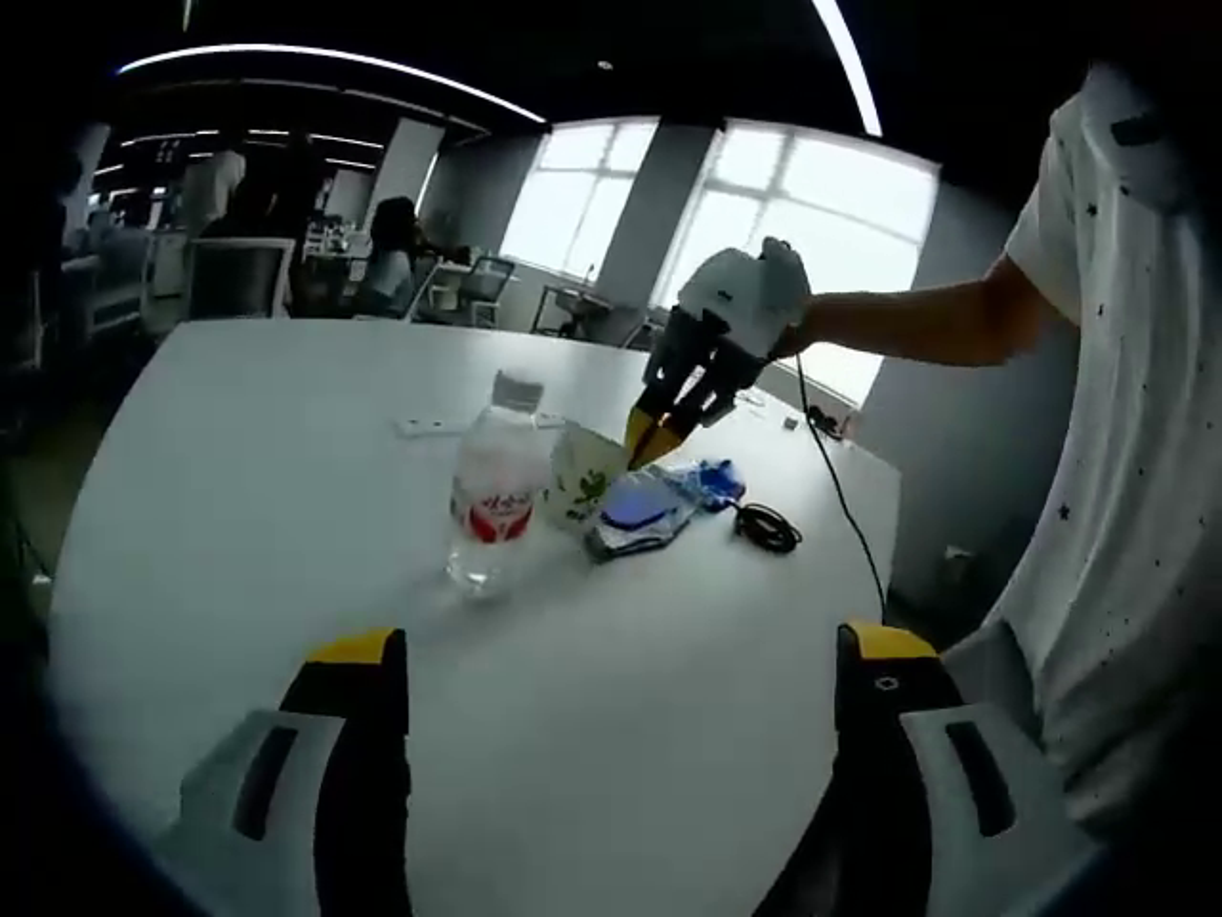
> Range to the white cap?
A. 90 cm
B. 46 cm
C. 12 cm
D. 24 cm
D
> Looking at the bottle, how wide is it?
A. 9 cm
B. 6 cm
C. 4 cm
B
